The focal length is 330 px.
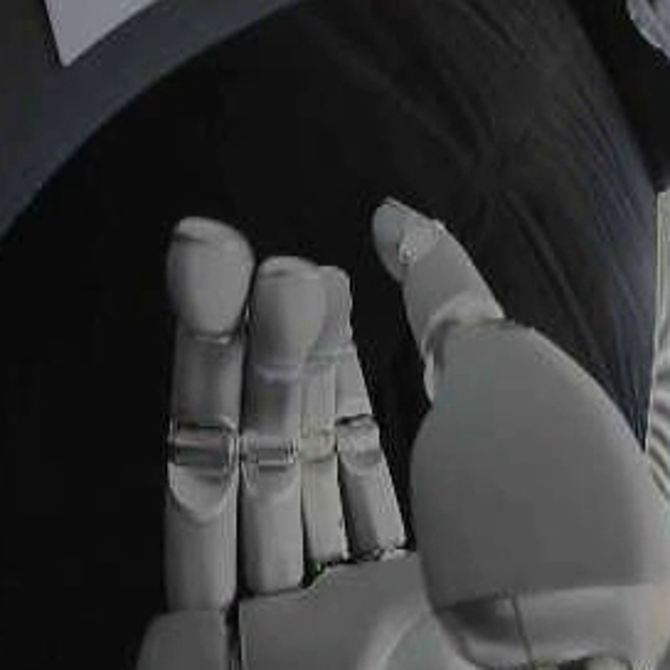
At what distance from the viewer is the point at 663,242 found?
1641 millimetres

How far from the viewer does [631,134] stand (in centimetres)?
171.1

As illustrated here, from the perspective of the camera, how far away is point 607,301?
118.1 centimetres

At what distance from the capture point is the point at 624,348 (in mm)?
1226

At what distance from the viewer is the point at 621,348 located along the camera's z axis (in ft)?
3.99

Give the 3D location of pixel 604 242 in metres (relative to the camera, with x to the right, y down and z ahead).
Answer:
(1.285, -0.394, 1.231)

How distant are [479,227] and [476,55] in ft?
1.87

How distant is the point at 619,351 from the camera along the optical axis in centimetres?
119.8

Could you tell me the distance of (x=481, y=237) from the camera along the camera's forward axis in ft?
2.83

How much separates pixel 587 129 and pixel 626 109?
1.17 metres

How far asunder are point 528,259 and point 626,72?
84.33 inches

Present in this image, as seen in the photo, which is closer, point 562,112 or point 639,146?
point 562,112

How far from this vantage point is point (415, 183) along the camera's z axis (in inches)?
30.50

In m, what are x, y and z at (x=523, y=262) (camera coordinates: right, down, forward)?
(0.594, -0.197, 0.934)

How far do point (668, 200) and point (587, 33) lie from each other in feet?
4.30

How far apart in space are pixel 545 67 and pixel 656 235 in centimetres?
162.9

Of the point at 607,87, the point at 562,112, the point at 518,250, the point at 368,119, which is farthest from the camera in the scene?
the point at 607,87

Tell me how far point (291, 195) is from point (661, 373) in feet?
6.86

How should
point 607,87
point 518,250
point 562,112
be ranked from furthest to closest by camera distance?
point 607,87 > point 562,112 > point 518,250

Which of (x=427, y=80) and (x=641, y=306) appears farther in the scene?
(x=641, y=306)

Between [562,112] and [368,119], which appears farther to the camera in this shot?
[562,112]

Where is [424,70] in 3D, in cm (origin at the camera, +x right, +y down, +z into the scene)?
(23.1, -62.5, 83.1)

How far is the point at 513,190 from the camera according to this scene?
94.8 cm
